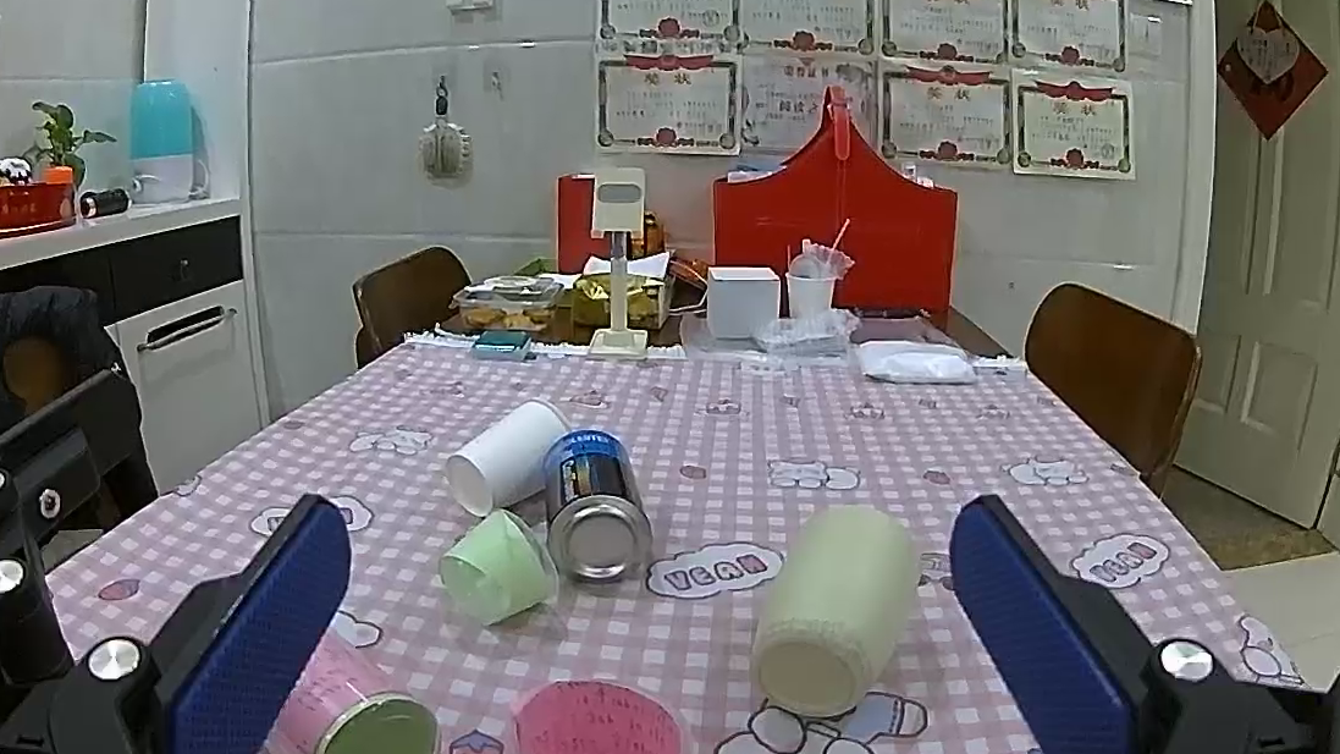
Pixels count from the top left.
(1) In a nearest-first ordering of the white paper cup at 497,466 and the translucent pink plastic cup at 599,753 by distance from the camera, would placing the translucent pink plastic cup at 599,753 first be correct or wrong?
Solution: Correct.
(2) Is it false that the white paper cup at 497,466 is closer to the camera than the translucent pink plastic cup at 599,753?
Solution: Yes.
